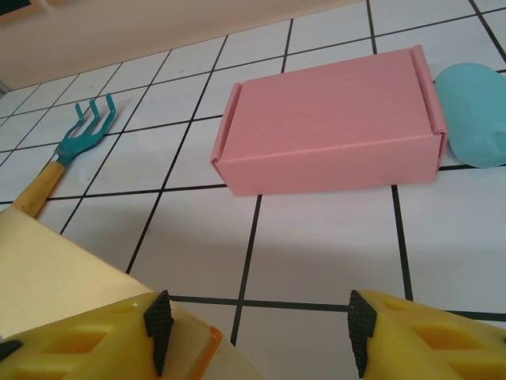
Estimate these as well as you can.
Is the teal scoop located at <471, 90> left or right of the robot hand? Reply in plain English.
Relative to my fingers, the teal scoop located at <471, 90> is on my right.
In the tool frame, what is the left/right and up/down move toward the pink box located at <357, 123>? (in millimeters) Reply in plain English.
The alignment correction needed for the pink box located at <357, 123> in the gripper's own frame is 67 mm right and 22 mm up.
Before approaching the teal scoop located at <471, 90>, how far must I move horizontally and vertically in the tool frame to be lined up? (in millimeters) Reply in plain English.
The in-plane displacement from the gripper axis to the teal scoop located at <471, 90> amounts to 159 mm right and 38 mm up.
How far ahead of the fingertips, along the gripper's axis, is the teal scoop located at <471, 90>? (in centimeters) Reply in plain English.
Along the gripper's pointing direction, the teal scoop located at <471, 90> lies ahead of the fingertips by 17.1 cm.
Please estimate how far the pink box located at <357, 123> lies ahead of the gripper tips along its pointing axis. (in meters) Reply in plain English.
The forward offset of the pink box located at <357, 123> from the gripper's fingertips along the gripper's pointing direction is 0.139 m.
